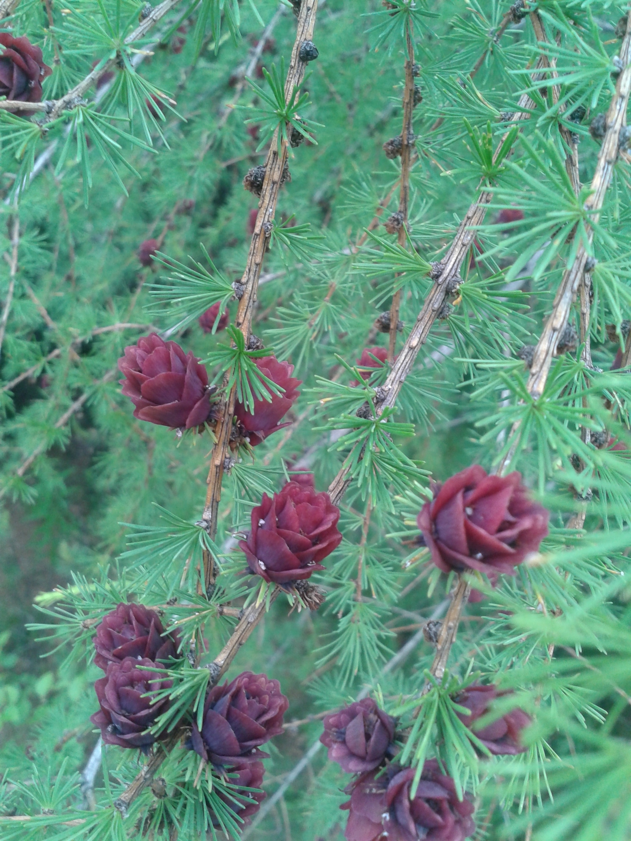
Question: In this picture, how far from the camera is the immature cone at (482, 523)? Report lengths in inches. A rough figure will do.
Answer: 6 inches

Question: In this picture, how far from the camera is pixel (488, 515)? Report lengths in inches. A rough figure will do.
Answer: 6 inches

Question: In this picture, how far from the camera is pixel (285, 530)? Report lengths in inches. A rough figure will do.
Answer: 7 inches

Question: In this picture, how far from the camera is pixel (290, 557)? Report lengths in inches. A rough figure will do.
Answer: 7 inches

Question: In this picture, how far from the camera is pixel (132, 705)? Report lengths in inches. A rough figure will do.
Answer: 7 inches

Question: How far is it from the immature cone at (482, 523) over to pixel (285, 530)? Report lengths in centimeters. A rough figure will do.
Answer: 5 centimeters

